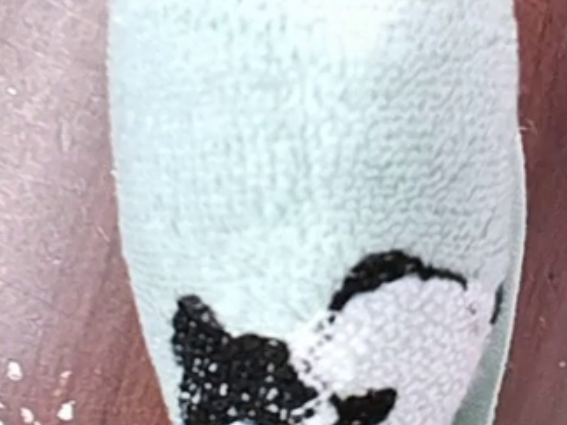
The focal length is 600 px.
- From the camera, how far is the spot at pixel 16,174? [millimeters] No need to be exact.
- About 106 millimeters
- From the camera's point of view, is the spot at pixel 284,292 more than 30 millimeters away?
- Yes
- Can you tell how far the spot at pixel 403,242 is from the camera? [millimeters] No need to be exact.
- About 61 millimeters
- depth of the spot at pixel 46,62
[millimeters] No need to be exact.
- About 104 millimeters
- Give me the depth of the spot at pixel 84,382. [millimeters] No need to be exact.
- About 112 millimeters
- Taking 100 millimeters as the threshold, is the spot at pixel 476,105 beyond it from the camera?
- No
